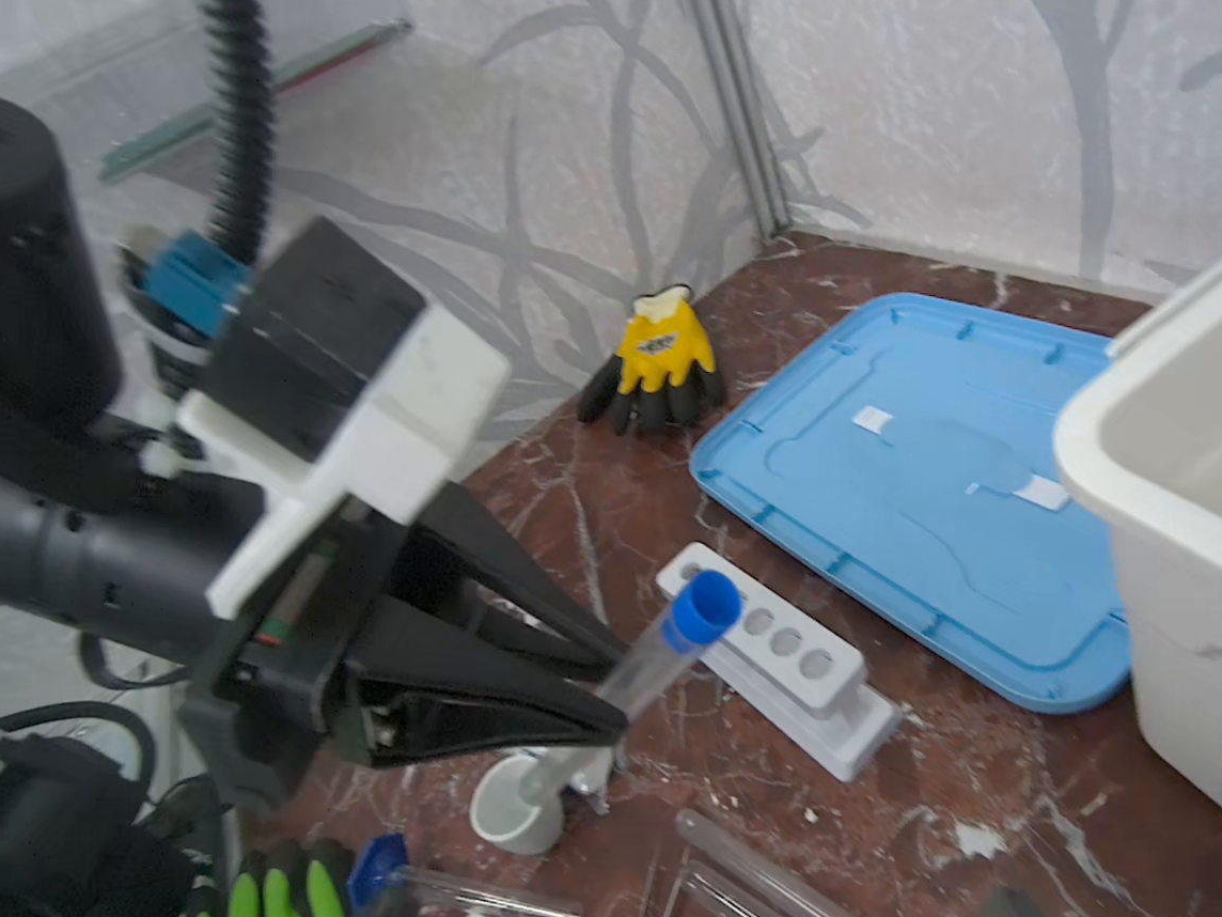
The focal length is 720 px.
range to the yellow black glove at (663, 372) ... 65 cm.
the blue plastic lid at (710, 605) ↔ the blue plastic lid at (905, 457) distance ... 35 cm.
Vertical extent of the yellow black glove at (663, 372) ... 4 cm.
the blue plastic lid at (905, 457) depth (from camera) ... 50 cm.
